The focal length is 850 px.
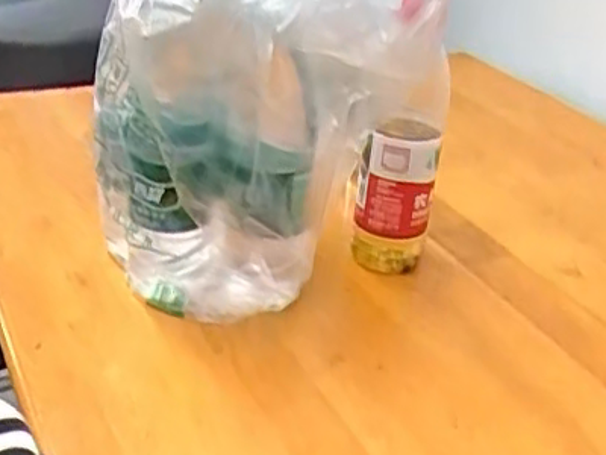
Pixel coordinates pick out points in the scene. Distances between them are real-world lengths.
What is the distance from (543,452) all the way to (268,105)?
28.2 cm

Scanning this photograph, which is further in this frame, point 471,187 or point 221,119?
point 471,187

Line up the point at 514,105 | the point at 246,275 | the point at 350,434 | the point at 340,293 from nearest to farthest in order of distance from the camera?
the point at 350,434
the point at 246,275
the point at 340,293
the point at 514,105

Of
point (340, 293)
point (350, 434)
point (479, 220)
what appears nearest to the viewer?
point (350, 434)

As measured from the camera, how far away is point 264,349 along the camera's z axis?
1.966 ft

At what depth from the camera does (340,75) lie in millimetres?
543

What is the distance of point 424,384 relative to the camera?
0.591 meters

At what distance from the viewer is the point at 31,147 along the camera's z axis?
84.9 cm

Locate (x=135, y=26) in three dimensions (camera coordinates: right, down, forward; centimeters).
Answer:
(-11.0, -13.2, 55.8)

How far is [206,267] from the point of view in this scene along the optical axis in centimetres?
63.0

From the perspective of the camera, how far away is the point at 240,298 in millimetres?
626

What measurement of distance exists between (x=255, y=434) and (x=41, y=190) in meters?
0.362

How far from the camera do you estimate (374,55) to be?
59.5cm

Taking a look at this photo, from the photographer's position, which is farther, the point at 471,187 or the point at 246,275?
the point at 471,187

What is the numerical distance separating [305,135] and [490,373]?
213mm

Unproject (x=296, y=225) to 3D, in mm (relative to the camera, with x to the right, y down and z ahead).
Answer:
(-5, -2, 588)

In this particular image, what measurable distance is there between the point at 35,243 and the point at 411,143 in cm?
32.7

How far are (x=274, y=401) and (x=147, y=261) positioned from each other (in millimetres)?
144

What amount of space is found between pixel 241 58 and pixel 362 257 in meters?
0.246

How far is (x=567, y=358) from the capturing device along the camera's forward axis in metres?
0.644

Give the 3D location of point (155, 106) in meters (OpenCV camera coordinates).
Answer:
(-0.095, -0.077, 0.547)

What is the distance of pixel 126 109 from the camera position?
0.579 metres
